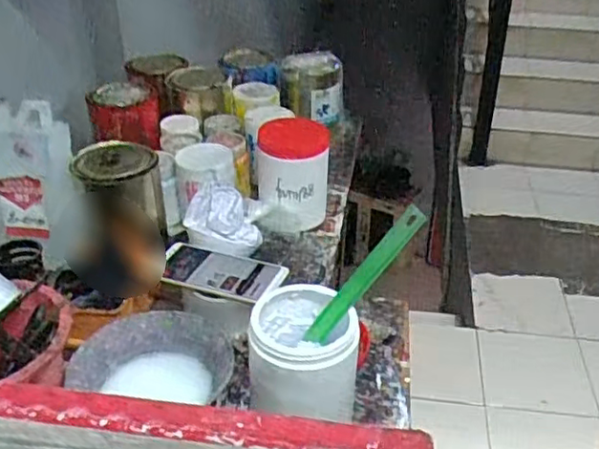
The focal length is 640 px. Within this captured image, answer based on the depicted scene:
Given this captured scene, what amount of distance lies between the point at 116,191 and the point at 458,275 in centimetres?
230.2

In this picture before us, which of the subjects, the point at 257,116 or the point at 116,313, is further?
the point at 257,116

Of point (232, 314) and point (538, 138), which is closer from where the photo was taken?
point (232, 314)

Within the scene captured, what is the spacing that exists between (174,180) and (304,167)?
0.19 meters

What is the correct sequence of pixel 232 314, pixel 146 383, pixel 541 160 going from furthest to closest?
pixel 541 160 → pixel 232 314 → pixel 146 383

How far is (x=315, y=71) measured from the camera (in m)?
1.14

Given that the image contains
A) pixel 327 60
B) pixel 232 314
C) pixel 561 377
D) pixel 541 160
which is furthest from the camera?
pixel 541 160

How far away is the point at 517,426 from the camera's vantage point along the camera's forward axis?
1.64 m

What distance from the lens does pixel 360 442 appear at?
411 mm

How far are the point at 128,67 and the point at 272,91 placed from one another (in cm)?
27.5

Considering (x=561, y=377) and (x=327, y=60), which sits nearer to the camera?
(x=327, y=60)

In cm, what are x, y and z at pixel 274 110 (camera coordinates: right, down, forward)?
(-3.9, -18.3, 102.6)

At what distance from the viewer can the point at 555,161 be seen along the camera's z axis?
272.3 cm

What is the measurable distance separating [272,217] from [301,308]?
0.29 metres

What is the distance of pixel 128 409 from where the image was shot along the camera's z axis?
431 mm

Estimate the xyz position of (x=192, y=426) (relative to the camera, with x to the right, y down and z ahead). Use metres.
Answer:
(-0.069, 0.131, 0.419)

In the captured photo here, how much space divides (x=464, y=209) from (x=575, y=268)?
46.8 cm

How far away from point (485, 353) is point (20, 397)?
5.415ft

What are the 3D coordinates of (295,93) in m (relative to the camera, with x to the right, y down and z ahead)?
(-0.007, -0.236, 1.148)

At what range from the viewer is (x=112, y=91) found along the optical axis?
100.9 centimetres

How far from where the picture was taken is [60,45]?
1.09 m

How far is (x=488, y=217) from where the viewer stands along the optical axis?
7.957 ft

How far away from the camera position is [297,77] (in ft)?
3.70
